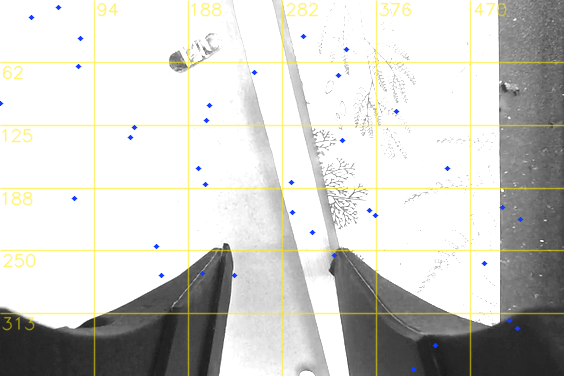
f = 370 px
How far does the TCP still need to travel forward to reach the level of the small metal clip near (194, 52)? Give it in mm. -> approximately 59 mm
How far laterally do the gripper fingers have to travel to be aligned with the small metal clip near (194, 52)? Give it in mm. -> left 36 mm
